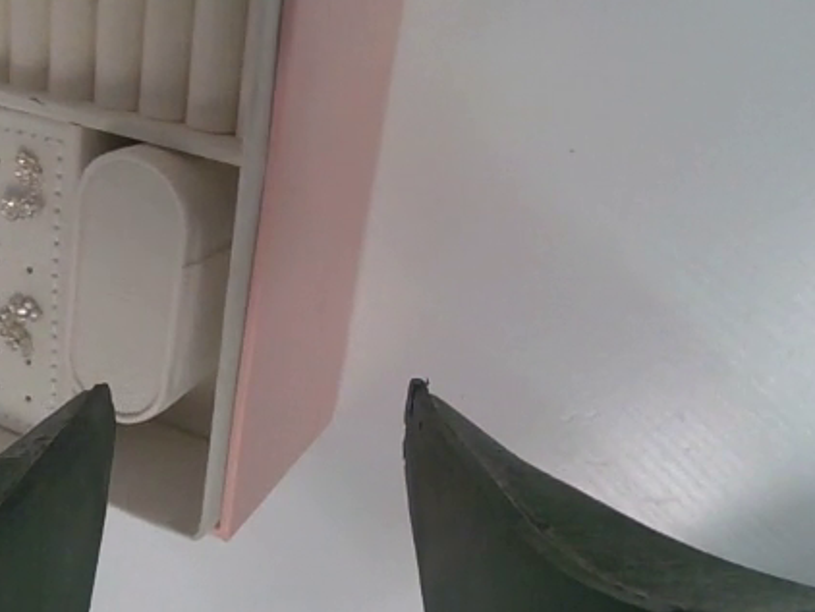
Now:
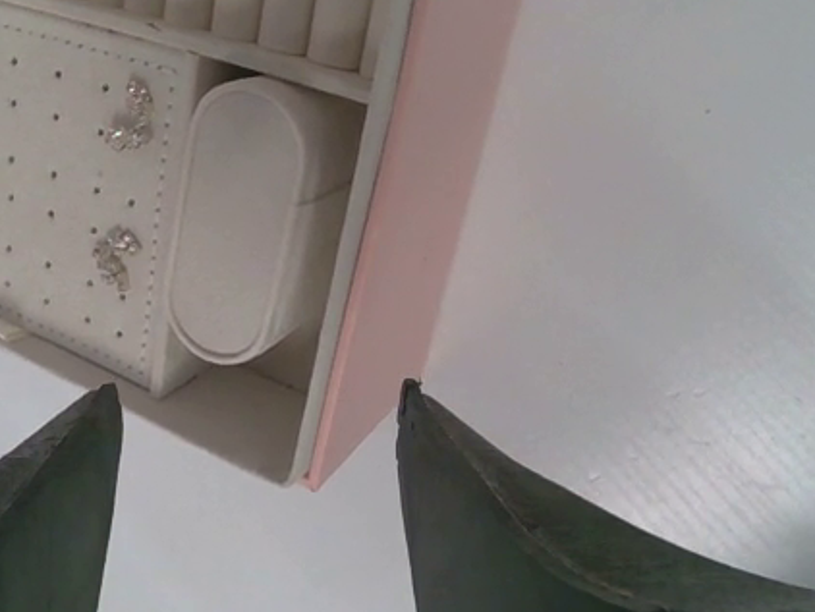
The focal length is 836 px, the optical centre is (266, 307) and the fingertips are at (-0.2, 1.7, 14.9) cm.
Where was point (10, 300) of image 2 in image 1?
out of view
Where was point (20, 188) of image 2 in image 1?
out of view
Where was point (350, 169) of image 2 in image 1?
[229, 229]
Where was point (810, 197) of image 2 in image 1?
[670, 227]
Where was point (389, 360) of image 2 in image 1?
[291, 408]
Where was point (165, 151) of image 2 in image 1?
[57, 219]
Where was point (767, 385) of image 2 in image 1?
[652, 404]
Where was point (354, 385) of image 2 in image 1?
[255, 436]
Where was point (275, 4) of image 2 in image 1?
[151, 75]
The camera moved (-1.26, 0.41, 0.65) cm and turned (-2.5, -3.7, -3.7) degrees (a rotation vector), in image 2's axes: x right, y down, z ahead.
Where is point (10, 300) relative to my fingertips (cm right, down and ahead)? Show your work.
Match in image 1: out of view, so can't triangulate
Depth ≈ 25.9 cm
Right of the camera = (x - centre x) × depth / focal length = (10 - 266) × 25.9 / 836 = -7.9 cm
Down from the camera = (y - centre y) × depth / focal length = (300 - 307) × 25.9 / 836 = -0.2 cm
Offset = (right, down, depth) - fingertips = (-7.9, -0.2, 25.9) - (-0.2, 1.7, 14.9) = (-7.7, -1.9, 11.0) cm
If I closed now, would that point be between the fingertips? no
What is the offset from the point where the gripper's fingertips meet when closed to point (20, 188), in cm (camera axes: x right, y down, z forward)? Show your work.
Match in image 1: out of view, so can't triangulate
Depth ≈ 24.1 cm
Right of the camera = (x - centre x) × depth / focal length = (20 - 266) × 24.1 / 836 = -7.1 cm
Down from the camera = (y - centre y) × depth / focal length = (188 - 307) × 24.1 / 836 = -3.4 cm
Offset = (right, down, depth) - fingertips = (-7.1, -3.4, 24.1) - (-0.2, 1.7, 14.9) = (-6.9, -5.1, 9.2) cm
If I closed now, would that point be between the fingertips? no
